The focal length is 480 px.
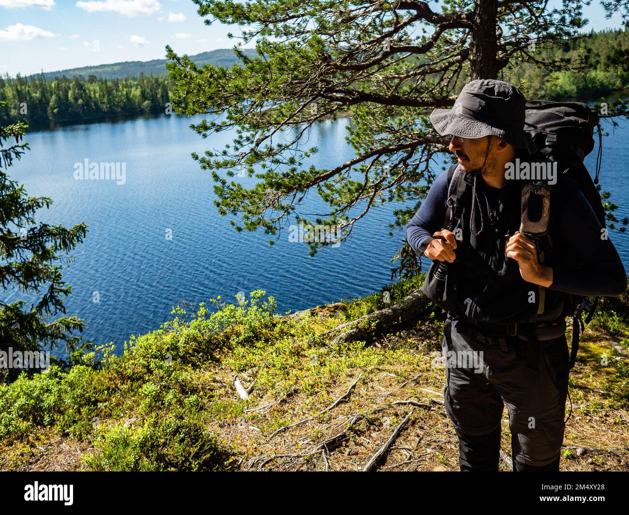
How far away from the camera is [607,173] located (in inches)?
1147

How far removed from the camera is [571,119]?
2.37 metres

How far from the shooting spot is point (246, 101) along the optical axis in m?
7.41

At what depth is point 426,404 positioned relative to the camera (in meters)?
4.94

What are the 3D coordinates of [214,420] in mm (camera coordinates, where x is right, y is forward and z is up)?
(-1191, 5660, -1939)

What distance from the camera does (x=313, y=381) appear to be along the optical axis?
622 centimetres

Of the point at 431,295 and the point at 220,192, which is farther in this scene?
the point at 220,192

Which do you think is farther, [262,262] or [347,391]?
[262,262]

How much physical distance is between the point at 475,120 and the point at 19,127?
12310mm

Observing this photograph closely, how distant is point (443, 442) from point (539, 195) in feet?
9.51

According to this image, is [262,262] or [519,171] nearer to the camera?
[519,171]

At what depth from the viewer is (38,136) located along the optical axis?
74688 mm

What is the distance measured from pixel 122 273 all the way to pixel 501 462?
2377 centimetres

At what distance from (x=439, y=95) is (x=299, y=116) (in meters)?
3.29

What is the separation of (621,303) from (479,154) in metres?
7.58

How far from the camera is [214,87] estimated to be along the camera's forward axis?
6949 mm

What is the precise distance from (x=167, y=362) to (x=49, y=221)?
26.1 m

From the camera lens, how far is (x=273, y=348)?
8.09 meters

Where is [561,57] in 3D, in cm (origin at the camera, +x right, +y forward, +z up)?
(476, 917, 385)

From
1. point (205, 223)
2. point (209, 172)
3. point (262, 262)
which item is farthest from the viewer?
point (209, 172)

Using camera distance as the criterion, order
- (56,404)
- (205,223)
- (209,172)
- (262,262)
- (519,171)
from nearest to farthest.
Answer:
(519,171) → (56,404) → (262,262) → (205,223) → (209,172)

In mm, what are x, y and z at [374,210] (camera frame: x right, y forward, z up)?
(3681, 29406, 2921)

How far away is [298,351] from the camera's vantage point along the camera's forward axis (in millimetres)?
7707
